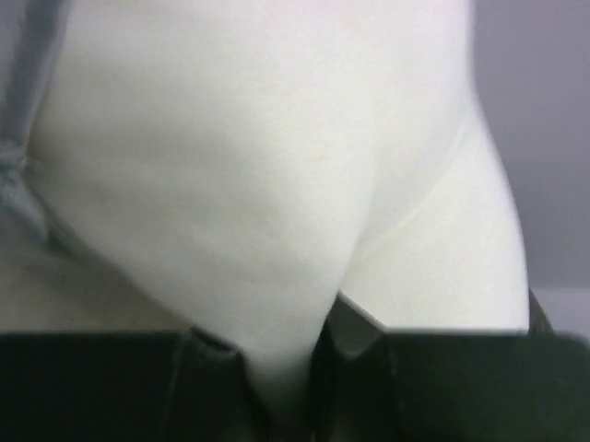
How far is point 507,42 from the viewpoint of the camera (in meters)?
0.449

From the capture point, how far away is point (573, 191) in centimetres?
55.9

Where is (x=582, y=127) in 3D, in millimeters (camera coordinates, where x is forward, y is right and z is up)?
(486, 392, 125)

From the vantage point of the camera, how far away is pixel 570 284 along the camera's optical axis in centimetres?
71.3

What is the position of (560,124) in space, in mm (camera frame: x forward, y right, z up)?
(494, 369, 131)

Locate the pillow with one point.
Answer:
(239, 166)

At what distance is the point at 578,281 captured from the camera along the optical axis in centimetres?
69.8

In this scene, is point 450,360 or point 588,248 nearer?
point 450,360

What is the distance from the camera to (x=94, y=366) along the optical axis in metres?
0.031

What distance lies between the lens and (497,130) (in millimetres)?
536

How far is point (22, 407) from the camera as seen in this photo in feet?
0.095

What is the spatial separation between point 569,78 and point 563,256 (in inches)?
14.22

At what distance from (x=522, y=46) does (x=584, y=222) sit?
0.331m

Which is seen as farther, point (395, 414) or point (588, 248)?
point (588, 248)

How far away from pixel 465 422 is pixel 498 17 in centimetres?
53.6

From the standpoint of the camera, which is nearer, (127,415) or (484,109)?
(127,415)

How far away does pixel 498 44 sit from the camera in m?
0.455

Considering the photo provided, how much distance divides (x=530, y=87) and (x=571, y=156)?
0.129m
